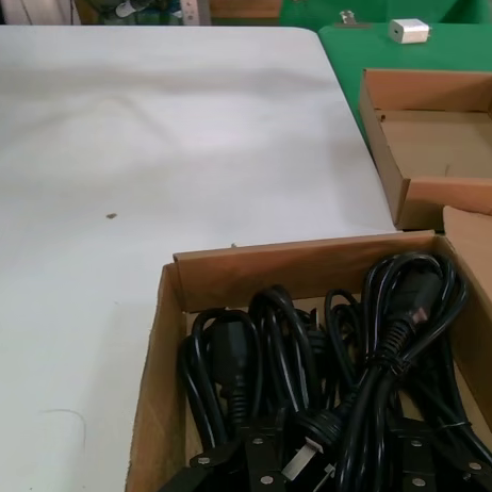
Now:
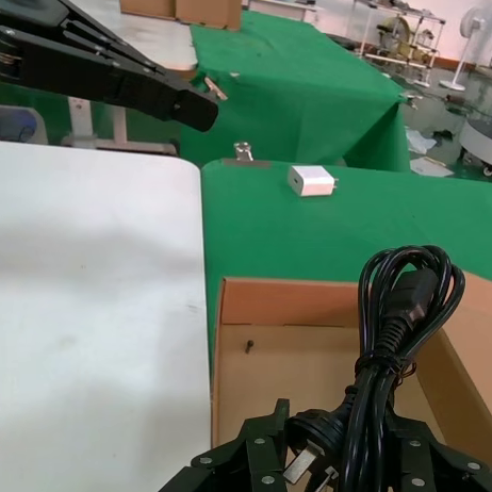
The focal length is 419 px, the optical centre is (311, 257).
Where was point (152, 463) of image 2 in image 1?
[339, 163]
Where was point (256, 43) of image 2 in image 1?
out of view
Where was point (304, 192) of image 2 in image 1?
[404, 40]
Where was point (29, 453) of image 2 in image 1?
[270, 157]
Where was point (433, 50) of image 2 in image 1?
out of view
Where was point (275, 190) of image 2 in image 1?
[379, 41]
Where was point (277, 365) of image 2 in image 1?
[403, 128]
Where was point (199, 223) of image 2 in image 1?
[328, 63]
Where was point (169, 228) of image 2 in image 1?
[308, 66]
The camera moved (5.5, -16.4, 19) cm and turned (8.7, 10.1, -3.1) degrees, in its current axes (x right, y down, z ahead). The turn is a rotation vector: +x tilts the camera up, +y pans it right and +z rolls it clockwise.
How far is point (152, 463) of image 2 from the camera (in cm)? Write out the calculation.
Same point in image 1: (339, 163)
Lens distortion: small
Without the rotation = (339, 163) rotated by (-8.7, -10.1, 3.1) degrees = (268, 228)
Disparity in y = 228 - 463 = -235 px
Pixels from centre = 228 - 257 = -29 px
Depth = (focal length * move down - pixels from centre * move ahead) / disparity = (419 * (-16.4) - (-29) * 19) / (-235) = (-6871.6 - (-551)) / (-235) = -6320.6 / (-235) = 26.9 cm
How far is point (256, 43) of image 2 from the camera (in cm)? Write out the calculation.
Same point in image 1: out of view, so can't triangulate
Depth: about 138.5 cm
